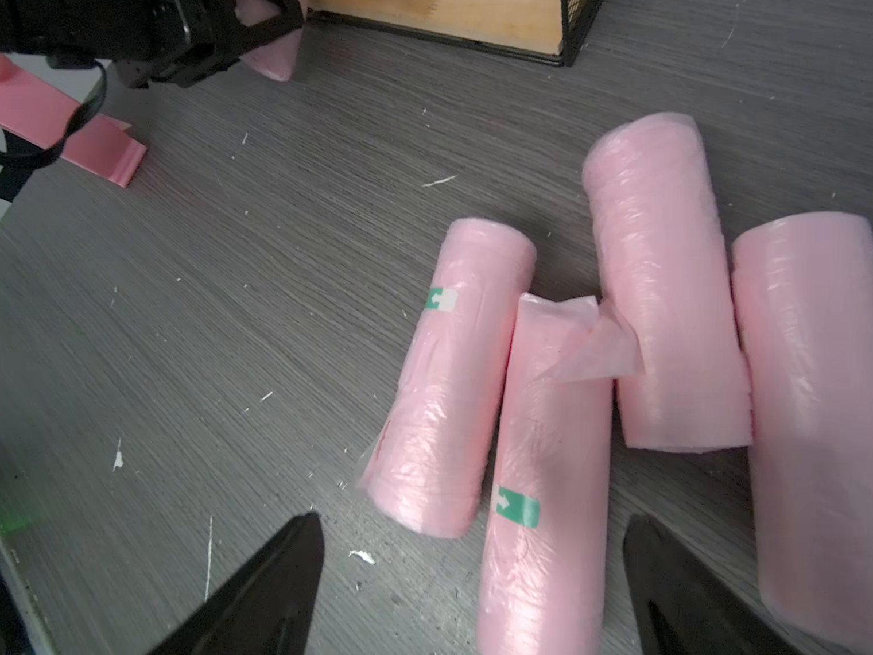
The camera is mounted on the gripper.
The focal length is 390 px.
To push the pink roll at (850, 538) off the farther of the photo's left and right edges, which side of it do I poke, right or left?
[a] left
[b] right
-> b
If the arm reached for the image centre instead of the pink roll, which way would it be off from the pink roll, right or left?
[a] right
[b] left
-> b
